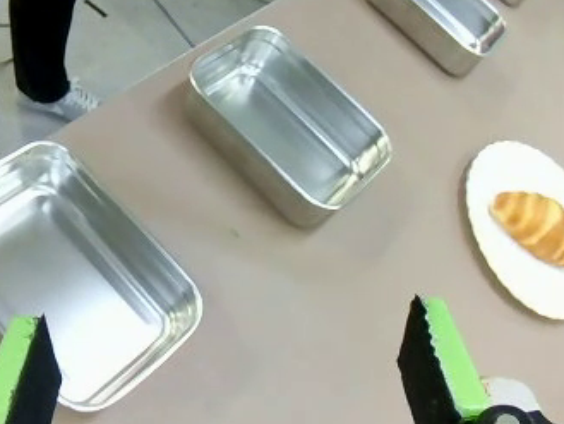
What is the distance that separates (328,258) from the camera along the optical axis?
1.850 ft

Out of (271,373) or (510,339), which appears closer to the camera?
(271,373)

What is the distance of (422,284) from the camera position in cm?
59.5

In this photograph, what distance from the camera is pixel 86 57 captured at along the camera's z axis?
163.2cm

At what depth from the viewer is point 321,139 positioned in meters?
0.615

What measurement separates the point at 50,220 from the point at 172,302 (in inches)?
4.63

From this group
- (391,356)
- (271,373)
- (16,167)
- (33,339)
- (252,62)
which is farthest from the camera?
(252,62)

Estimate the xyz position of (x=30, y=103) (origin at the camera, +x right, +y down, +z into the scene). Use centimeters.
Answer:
(-63.8, -27.2, 147.5)

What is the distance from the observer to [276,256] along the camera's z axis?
0.543 meters

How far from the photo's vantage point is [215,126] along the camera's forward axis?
1.746ft

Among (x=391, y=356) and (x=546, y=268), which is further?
(x=546, y=268)

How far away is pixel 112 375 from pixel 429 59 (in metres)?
0.552

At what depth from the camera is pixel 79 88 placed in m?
1.545

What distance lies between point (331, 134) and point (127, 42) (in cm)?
127.7

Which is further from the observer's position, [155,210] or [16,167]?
[155,210]

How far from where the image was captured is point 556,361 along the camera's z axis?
624mm

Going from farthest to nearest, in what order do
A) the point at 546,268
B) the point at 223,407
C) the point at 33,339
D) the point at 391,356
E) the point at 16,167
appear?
the point at 546,268, the point at 391,356, the point at 223,407, the point at 16,167, the point at 33,339

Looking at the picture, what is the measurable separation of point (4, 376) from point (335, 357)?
0.433 m

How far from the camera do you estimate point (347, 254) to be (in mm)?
574

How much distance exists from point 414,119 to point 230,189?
26.1 cm

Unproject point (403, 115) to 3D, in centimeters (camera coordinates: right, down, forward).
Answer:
(14.0, -10.6, 69.5)

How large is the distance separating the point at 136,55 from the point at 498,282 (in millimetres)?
1351

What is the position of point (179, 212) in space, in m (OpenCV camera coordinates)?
(-0.087, 0.000, 0.523)
